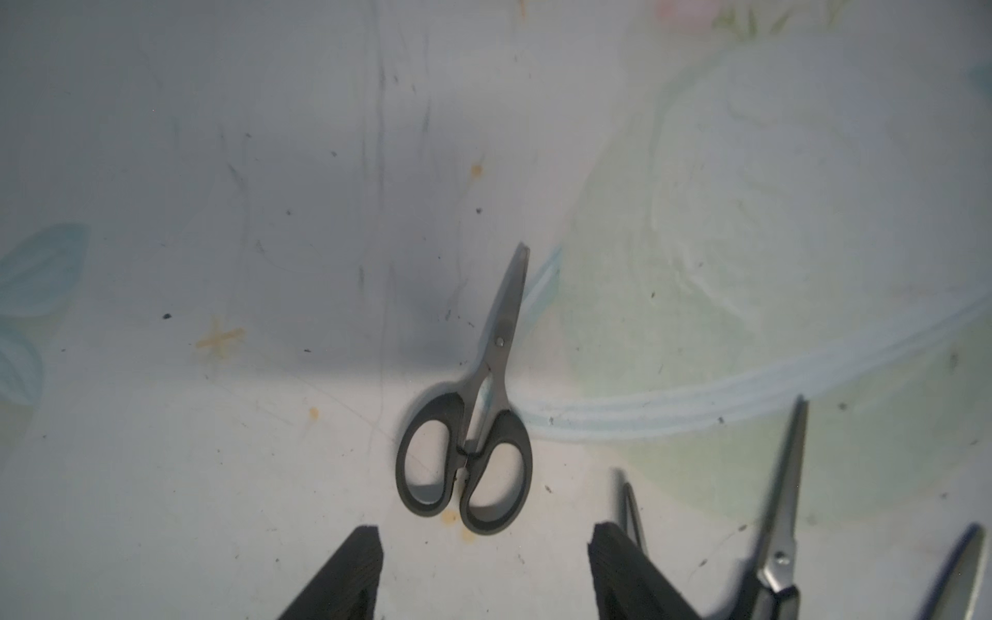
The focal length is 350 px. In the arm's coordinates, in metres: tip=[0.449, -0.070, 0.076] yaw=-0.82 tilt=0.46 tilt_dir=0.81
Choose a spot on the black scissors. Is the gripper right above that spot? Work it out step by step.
Black scissors: pixel (452, 407)
Spot straight below the gripper: (489, 449)
Gap right in the picture: about -0.016 m
Gap up in the picture: about 0.016 m
Picture right, in the arm's axes = (cos(yaw), sin(yaw)) = (cos(-0.82), sin(-0.82)) = (0.682, -0.731)
Picture up, in the arm's axes = (-sin(yaw), cos(yaw)) = (0.731, 0.682)
Move = gap right * picture right + gap up * picture up = -0.016 * (0.682, -0.731) + 0.016 * (0.731, 0.682) = (0.001, 0.023) m
Goal = tip + move = (0.449, -0.070) + (0.001, 0.023) = (0.450, -0.047) m
Distance to move = sqrt(0.001^2 + 0.023^2) = 0.023 m
Lined up (within 0.02 m)? 0.023 >= 0.02, so no
